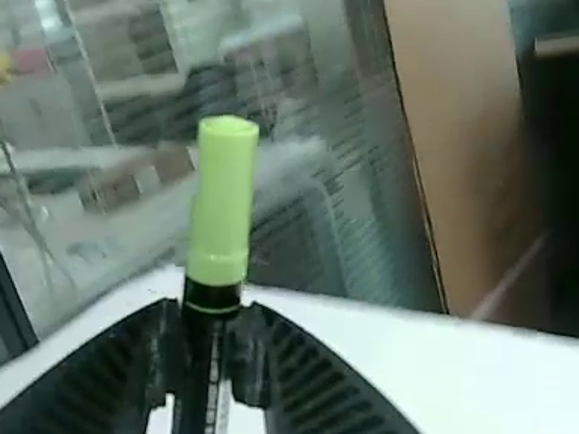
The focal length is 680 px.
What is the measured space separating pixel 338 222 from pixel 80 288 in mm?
506

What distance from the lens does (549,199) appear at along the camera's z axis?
1.742 metres

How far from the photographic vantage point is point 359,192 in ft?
3.940

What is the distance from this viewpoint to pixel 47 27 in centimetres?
74.4

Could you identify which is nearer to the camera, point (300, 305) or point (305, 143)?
point (300, 305)

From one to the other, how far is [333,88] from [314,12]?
0.411 feet

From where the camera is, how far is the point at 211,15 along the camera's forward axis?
0.931 m

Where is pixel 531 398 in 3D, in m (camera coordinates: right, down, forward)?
(0.163, 0.123, 0.474)

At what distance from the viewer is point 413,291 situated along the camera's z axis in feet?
4.388

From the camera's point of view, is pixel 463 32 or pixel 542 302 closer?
pixel 463 32

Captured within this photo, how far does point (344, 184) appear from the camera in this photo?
1173 millimetres

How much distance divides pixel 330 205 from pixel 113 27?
48.9 centimetres

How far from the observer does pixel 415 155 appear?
49.04 inches

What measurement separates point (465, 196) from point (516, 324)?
389 millimetres

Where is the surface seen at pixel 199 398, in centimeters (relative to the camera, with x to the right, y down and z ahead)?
(-1.8, 3.6, 13.3)

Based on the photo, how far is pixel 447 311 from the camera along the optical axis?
1.346 m

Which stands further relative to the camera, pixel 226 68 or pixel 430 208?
pixel 430 208

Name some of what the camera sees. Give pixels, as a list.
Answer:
- green marker (223, 211)
